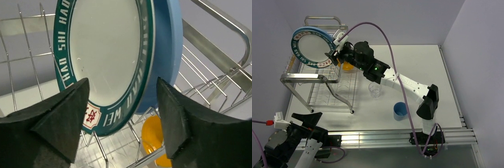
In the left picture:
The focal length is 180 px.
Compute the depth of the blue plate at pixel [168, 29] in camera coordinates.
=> 0.130 metres
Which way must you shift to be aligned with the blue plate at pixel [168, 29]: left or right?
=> Right
